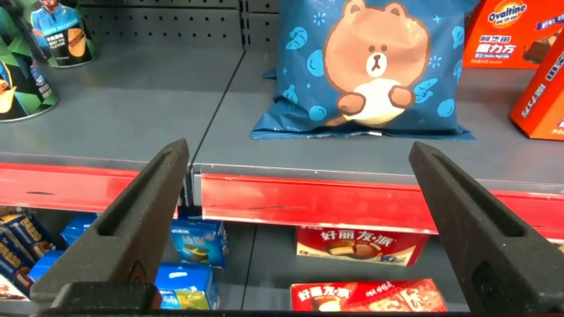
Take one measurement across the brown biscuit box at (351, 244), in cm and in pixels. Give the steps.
Physical size ≈ 26.7 cm
Edge pixels: (297, 241), (421, 250)
Size in pixels = √((421 − 297)² + (250 − 241)²) = 124 px
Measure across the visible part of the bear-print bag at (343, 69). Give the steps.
Physical size ≈ 16.6 cm
Edge pixels: (276, 69), (461, 69)
Size in pixels = 461 − 276 = 185 px
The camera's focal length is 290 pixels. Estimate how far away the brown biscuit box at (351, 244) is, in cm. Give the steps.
Depth = focal length × physical size ÷ size in pixels = 290 × 26.7 ÷ 124 = 62.4 cm
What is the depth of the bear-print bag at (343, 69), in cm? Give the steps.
Depth = focal length × physical size ÷ size in pixels = 290 × 16.6 ÷ 185 = 26.0 cm
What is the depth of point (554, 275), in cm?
6.3
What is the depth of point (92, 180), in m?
0.256
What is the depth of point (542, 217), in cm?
23.8
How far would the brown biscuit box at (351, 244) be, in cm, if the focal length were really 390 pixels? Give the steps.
Depth = focal length × physical size ÷ size in pixels = 390 × 26.7 ÷ 124 = 84.0 cm
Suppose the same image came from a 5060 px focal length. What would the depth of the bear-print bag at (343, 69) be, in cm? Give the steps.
Depth = focal length × physical size ÷ size in pixels = 5060 × 16.6 ÷ 185 = 454.0 cm
